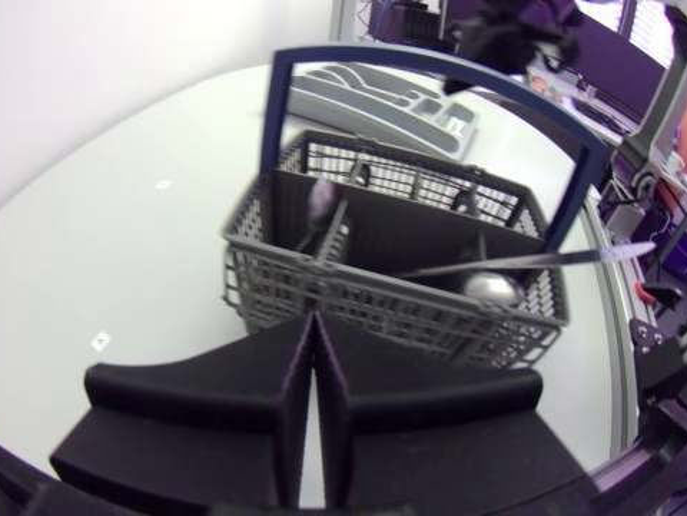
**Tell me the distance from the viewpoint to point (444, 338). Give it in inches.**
7.4 in

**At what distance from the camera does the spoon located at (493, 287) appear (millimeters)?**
187 mm

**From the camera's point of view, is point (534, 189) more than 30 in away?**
No

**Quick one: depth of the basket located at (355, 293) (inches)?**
6.9 in

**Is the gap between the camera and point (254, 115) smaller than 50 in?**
Yes

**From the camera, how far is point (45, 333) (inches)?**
8.2 in

